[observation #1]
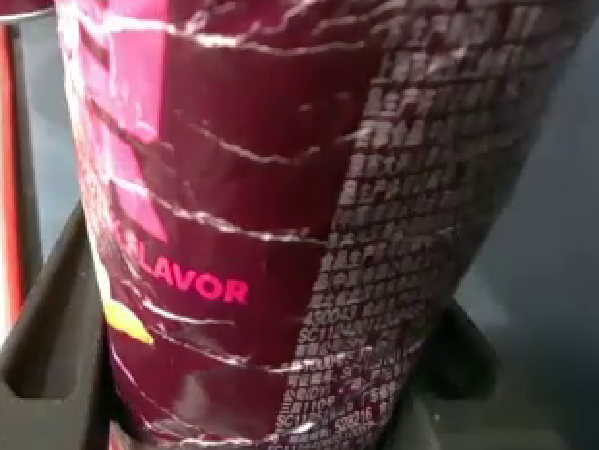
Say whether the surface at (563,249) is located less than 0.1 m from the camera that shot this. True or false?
False.
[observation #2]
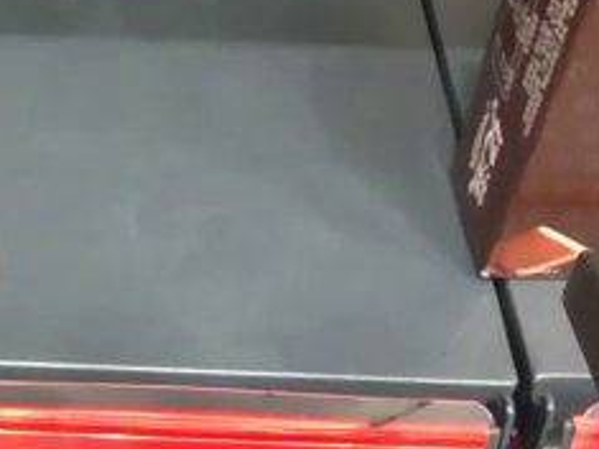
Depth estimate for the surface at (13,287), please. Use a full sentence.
The photo places the surface at (13,287) at a depth of 0.211 m.
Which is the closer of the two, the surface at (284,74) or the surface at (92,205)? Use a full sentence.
Of the surface at (284,74) and the surface at (92,205), the one in front from the camera's view is the surface at (92,205).
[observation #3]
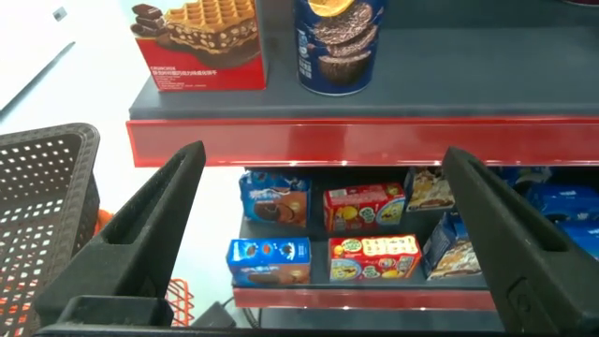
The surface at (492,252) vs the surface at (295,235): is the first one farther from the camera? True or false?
False.
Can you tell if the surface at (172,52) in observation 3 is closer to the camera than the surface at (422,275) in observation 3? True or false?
True.
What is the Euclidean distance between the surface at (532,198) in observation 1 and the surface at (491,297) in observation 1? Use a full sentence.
The Euclidean distance from the surface at (532,198) in observation 1 to the surface at (491,297) in observation 1 measures 0.048 m.
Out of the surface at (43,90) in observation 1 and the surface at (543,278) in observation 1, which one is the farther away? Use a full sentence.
Given the surface at (43,90) in observation 1 and the surface at (543,278) in observation 1, the farther one from the lens is the surface at (43,90) in observation 1.
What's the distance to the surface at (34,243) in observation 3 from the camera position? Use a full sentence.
Measured from the camera, the surface at (34,243) in observation 3 is 0.319 m away.
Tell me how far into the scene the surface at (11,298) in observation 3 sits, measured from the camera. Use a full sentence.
The z-distance from the camera to the surface at (11,298) in observation 3 is 0.283 m.
